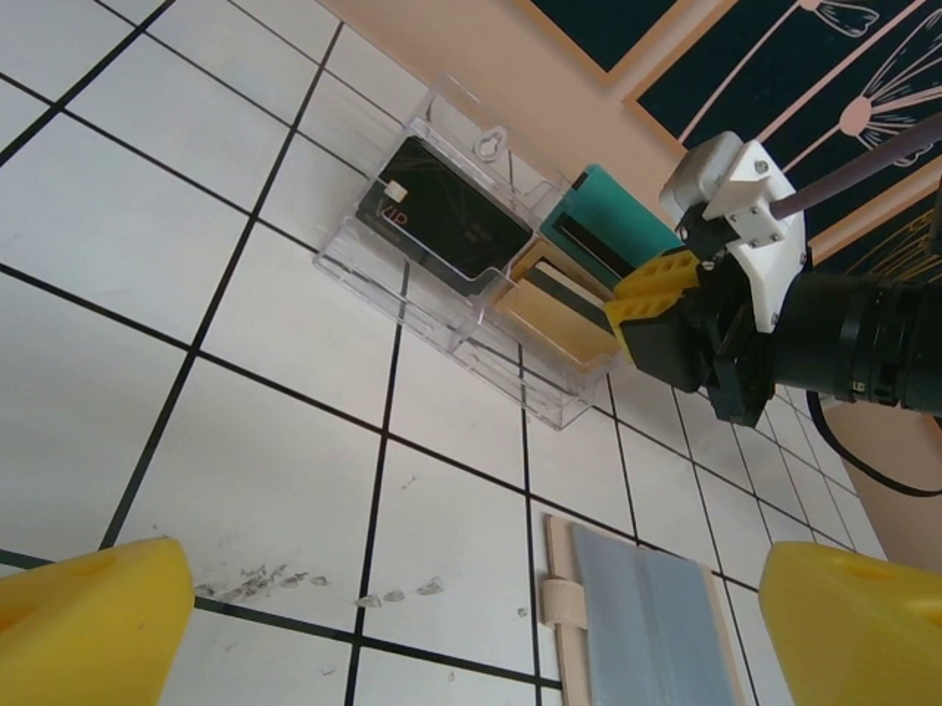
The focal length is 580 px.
Measured along the approach axis, the fingertips are short of the black card seen at [462, 234] by 10.8 in.
